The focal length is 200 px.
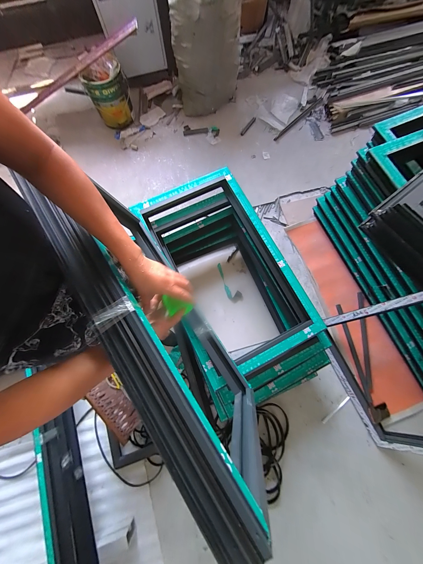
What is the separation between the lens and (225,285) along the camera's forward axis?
1358 millimetres

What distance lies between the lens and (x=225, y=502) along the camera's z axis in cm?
29.7

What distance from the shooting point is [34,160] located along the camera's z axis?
27.4 cm

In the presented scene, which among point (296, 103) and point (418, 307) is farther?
point (296, 103)

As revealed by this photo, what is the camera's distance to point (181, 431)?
1.030 feet

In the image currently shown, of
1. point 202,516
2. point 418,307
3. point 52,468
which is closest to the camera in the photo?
point 202,516

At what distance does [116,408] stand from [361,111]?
2.703 meters

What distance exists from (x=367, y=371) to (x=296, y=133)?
1.866m

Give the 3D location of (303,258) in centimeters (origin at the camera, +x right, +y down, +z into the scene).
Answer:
(66.0, -16.9, 141.6)

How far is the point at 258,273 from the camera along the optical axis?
1.245 metres

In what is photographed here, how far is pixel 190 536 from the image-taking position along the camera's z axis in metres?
1.056

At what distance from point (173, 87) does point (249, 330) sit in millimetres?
2136

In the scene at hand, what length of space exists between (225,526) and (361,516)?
145.3 cm

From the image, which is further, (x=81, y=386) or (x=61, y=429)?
(x=61, y=429)

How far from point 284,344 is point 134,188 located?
1.548m

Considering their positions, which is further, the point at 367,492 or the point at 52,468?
the point at 367,492

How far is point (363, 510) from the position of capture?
1094 mm

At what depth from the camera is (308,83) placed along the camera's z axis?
174.8 cm

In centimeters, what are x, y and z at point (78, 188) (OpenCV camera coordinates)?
(-21.3, -14.9, 31.8)

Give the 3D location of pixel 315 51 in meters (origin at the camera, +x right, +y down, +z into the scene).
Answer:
(0.967, -2.132, 1.832)

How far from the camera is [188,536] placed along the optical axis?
1.053 meters

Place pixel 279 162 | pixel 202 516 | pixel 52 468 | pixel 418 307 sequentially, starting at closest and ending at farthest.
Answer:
pixel 202 516 < pixel 52 468 < pixel 418 307 < pixel 279 162

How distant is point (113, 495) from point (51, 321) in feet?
4.395
